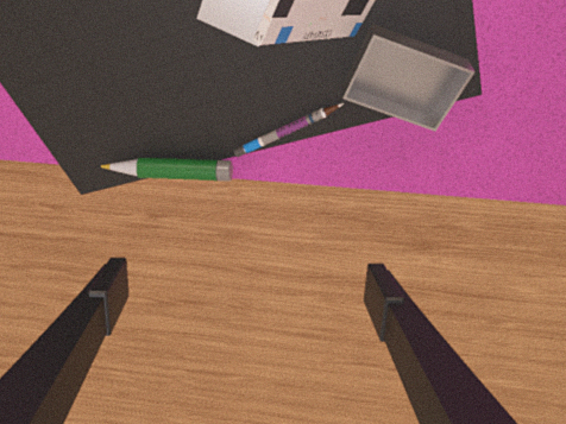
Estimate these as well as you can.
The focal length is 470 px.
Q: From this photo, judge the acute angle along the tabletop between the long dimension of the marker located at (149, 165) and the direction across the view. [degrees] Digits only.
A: 1
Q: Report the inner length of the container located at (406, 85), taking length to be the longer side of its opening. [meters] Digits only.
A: 0.072
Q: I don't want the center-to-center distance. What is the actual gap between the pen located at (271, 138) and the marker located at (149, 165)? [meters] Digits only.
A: 0.008
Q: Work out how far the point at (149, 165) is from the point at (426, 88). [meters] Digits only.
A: 0.242
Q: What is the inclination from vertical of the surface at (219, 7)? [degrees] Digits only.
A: 90
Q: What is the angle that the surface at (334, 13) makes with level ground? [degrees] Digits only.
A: 55
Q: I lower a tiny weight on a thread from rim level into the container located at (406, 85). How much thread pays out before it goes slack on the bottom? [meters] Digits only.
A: 0.022
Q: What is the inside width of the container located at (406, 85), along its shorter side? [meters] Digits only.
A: 0.047
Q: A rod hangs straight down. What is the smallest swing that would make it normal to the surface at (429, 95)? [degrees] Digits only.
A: 0
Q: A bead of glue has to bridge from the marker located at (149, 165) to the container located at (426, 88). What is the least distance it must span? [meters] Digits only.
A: 0.118
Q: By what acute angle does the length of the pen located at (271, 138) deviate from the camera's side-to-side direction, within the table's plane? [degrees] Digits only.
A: 30
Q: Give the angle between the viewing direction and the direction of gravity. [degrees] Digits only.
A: 40
